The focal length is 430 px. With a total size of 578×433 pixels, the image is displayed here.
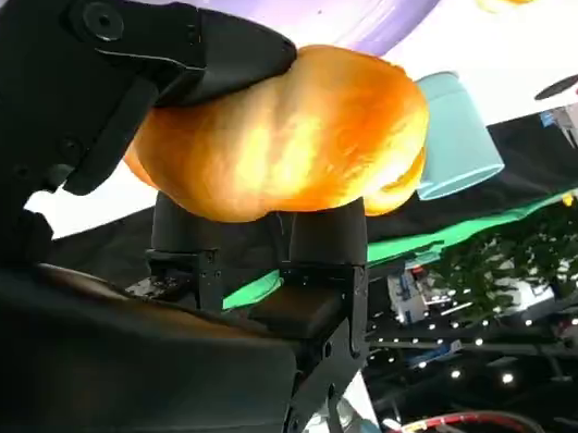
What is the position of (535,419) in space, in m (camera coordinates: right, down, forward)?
(2.762, 2.285, 4.574)

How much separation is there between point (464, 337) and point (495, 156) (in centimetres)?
559.1

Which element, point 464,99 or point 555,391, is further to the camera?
point 555,391

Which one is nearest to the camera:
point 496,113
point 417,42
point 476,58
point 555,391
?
point 417,42

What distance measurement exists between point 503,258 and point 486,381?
223.7cm

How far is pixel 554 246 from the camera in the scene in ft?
11.422

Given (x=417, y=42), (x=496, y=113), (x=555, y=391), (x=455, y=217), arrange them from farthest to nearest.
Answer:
(x=555, y=391), (x=455, y=217), (x=496, y=113), (x=417, y=42)

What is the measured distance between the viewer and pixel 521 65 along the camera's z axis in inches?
16.43

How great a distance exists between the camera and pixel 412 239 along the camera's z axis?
0.857 meters

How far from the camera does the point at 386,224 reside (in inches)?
32.73

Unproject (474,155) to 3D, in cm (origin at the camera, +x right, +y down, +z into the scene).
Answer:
(15.6, -5.2, 35.8)

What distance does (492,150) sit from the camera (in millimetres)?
365

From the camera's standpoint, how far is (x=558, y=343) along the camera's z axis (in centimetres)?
462.5

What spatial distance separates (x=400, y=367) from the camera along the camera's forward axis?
18.385 ft

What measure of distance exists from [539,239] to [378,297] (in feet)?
4.862

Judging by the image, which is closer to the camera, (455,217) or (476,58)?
(476,58)

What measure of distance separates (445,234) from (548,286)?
343.4 cm

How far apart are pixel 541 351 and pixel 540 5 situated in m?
5.447

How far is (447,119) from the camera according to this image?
1.195 ft

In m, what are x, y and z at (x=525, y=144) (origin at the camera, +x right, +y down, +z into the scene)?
(0.481, -0.148, 0.861)

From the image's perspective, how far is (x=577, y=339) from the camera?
4.513 metres

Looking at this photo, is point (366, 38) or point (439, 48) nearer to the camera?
point (366, 38)

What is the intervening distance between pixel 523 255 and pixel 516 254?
52mm
